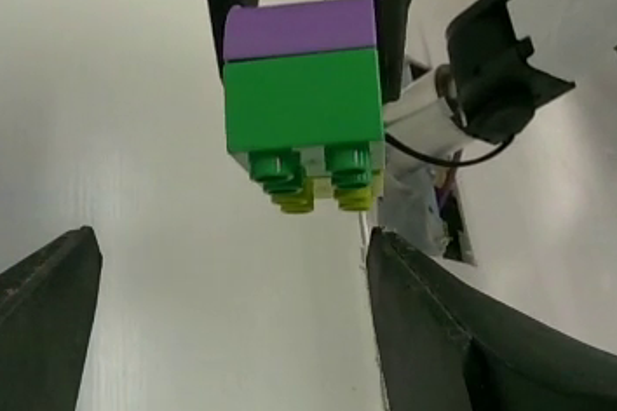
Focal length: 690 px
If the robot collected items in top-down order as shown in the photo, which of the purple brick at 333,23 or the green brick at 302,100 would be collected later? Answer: The green brick.
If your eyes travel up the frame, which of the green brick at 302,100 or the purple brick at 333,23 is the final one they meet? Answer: The purple brick.
